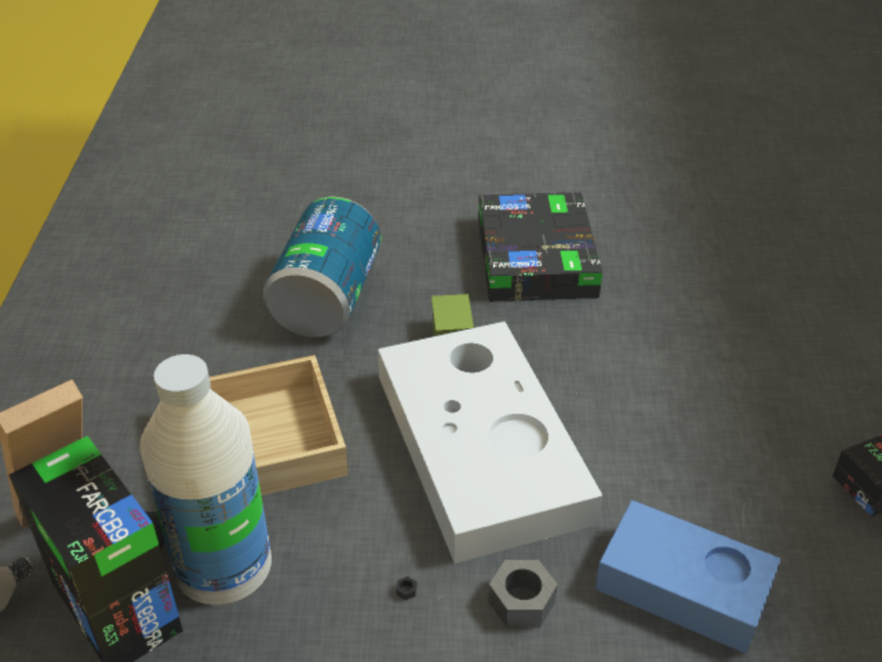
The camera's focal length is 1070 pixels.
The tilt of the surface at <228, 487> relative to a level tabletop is 90 degrees.
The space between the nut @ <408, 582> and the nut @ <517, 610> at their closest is 4.9 cm.
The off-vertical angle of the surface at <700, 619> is 0 degrees.
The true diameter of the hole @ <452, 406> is 1.3 cm.
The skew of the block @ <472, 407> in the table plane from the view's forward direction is 18 degrees.
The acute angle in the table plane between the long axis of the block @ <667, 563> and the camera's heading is 62 degrees.
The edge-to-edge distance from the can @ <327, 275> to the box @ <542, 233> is 9.3 cm.
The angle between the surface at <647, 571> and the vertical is 89 degrees.
